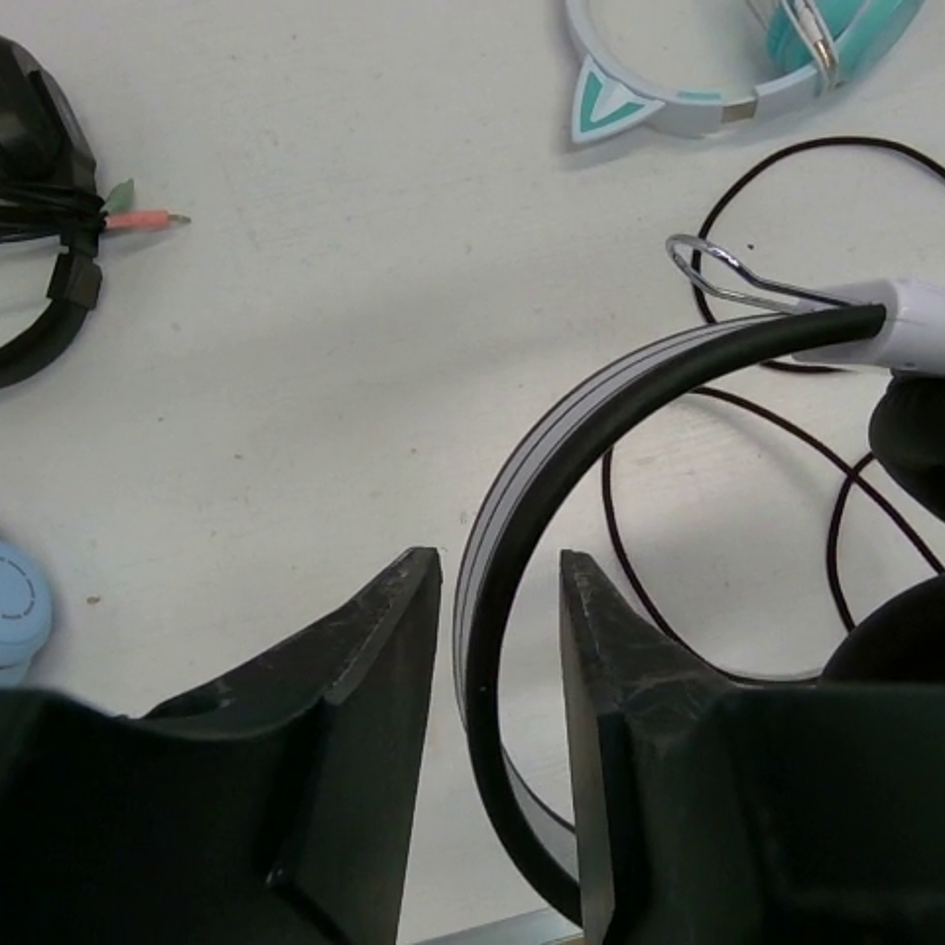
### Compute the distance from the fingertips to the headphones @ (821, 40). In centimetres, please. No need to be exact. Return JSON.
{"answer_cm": 37}

